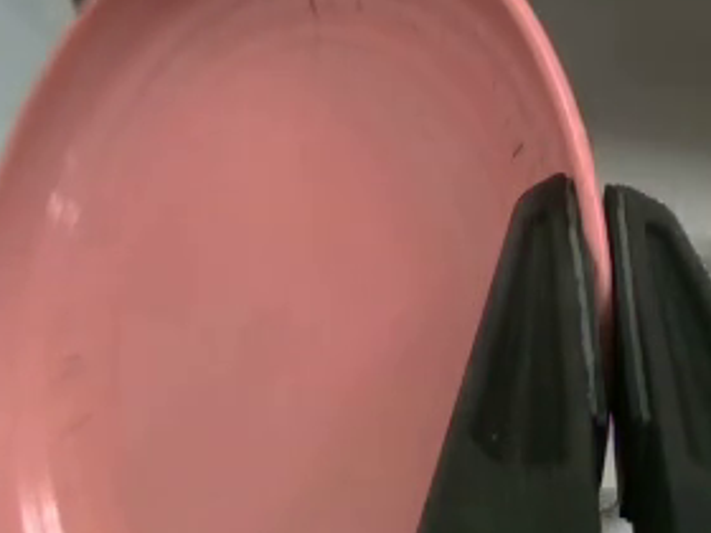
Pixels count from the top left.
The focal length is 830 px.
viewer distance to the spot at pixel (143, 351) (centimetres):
20
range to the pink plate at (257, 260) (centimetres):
18
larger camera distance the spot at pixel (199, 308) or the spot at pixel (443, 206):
spot at pixel (199, 308)
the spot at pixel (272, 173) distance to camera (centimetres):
18
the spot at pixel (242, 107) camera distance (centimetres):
18
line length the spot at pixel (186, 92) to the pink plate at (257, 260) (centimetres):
4
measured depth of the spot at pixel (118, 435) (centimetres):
20
